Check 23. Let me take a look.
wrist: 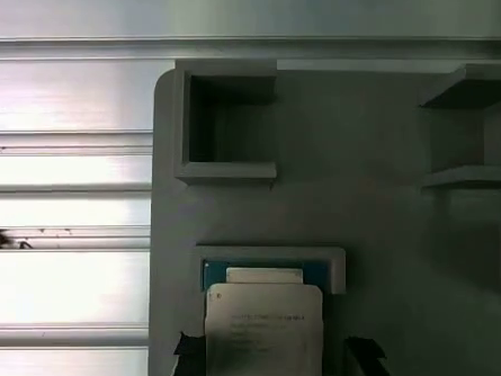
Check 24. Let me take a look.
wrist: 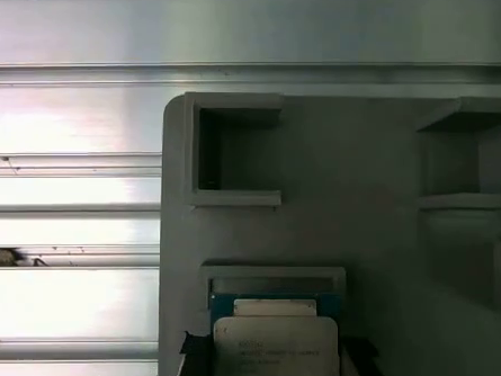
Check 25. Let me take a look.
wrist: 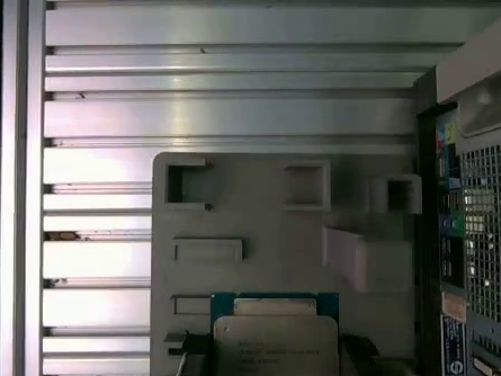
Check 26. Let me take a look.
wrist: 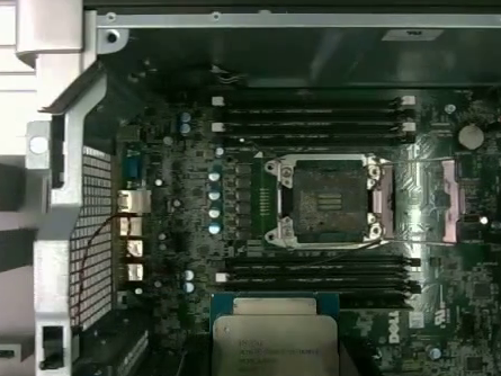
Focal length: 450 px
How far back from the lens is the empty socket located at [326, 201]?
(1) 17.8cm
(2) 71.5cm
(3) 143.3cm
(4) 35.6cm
4
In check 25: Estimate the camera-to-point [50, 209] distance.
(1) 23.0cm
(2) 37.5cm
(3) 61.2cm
2
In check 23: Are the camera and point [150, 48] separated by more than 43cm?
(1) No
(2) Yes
1
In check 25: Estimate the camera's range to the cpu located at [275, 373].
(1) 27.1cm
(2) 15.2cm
2
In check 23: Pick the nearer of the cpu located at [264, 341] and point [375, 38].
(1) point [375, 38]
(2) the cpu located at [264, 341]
2
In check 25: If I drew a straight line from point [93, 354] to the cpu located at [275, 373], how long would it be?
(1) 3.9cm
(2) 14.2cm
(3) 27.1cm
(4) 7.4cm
3
